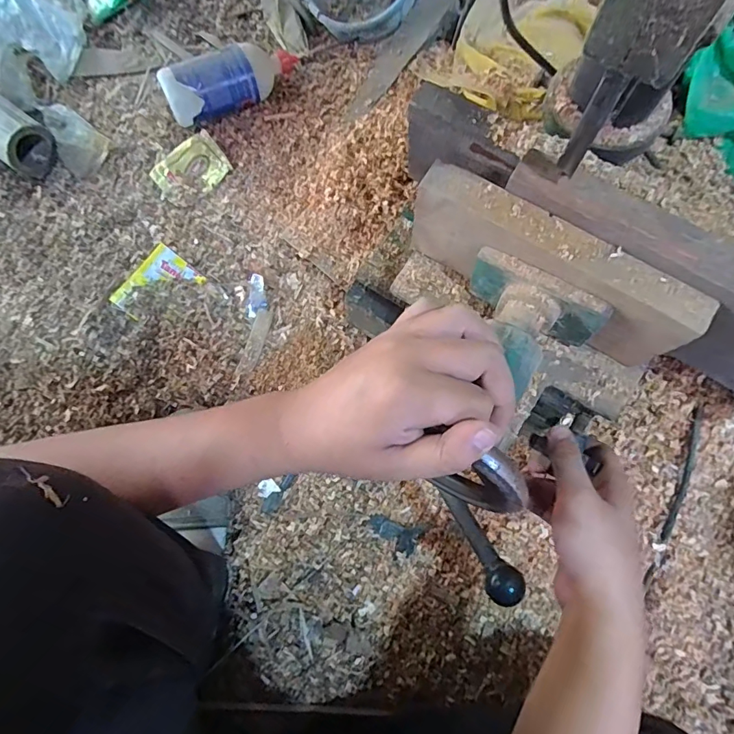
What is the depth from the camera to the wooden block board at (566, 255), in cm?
34.6
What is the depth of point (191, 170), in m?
0.618
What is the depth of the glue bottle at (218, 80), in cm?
62.6
